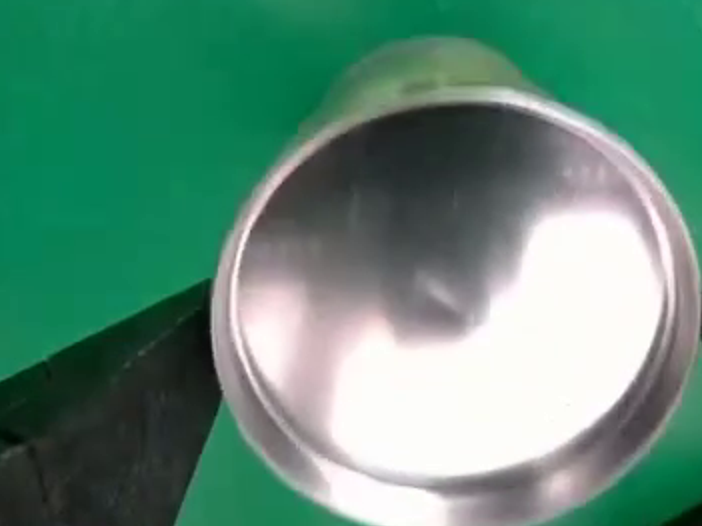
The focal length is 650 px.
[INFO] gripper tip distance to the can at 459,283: 1 cm.
